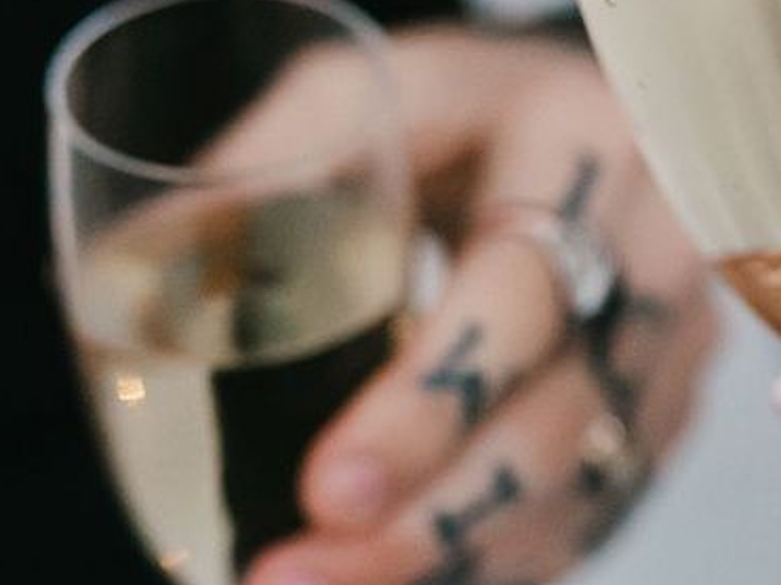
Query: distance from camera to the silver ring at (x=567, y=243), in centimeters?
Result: 46.6 centimeters.
